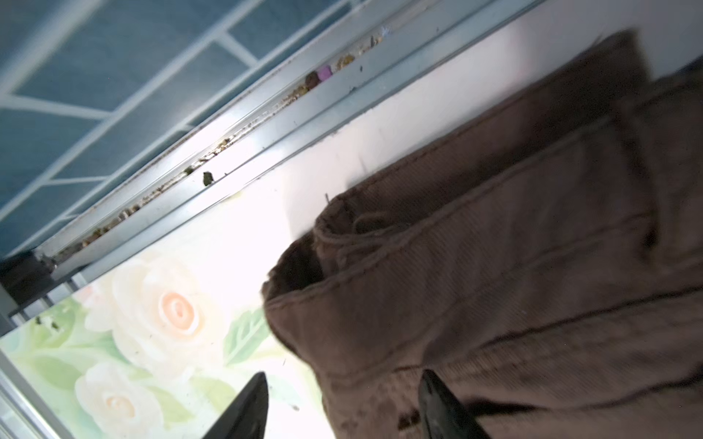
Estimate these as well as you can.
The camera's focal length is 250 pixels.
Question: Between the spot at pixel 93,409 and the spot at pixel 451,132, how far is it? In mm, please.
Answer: 295

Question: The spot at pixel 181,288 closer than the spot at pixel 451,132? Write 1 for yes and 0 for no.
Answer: 0

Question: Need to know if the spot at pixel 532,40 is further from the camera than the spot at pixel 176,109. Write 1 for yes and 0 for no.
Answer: 0

